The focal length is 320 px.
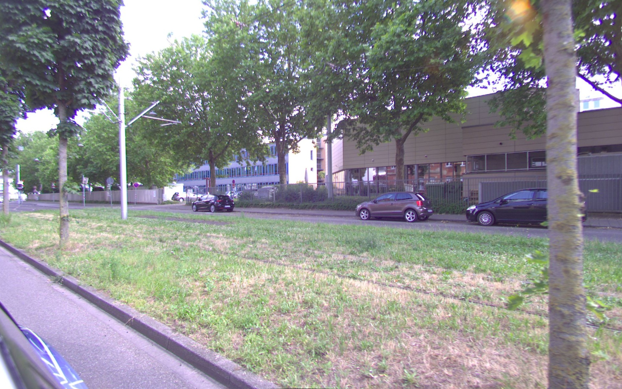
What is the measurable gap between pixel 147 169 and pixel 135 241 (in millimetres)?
39805

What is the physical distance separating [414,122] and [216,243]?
17634mm

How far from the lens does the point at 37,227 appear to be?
14300 millimetres

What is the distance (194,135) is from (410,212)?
2917cm

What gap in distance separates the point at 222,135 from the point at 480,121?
74.4 ft

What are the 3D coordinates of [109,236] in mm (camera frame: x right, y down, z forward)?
(-6597, 1401, 10854)

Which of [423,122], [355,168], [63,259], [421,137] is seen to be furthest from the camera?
[355,168]

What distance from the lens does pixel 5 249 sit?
9.59 meters

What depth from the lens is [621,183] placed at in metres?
13.7

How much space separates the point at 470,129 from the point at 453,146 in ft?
16.5

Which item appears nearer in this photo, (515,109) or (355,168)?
(515,109)

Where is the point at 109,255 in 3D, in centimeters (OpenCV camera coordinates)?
(-451, 139, 741)

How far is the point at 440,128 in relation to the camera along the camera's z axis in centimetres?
2581

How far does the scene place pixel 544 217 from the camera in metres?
11.8

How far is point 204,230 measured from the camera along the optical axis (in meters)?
11.7

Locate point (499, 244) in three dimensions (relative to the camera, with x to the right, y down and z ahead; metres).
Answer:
(4.76, 1.22, 7.97)

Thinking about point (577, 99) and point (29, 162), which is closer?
point (577, 99)

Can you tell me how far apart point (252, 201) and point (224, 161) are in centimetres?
1059

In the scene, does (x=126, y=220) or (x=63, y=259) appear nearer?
(x=63, y=259)

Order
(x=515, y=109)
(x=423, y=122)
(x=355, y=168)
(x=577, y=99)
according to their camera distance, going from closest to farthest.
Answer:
(x=577, y=99) < (x=515, y=109) < (x=423, y=122) < (x=355, y=168)

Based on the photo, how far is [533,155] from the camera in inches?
861

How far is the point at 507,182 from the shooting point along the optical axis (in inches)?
648

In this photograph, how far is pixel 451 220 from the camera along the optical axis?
15539 millimetres
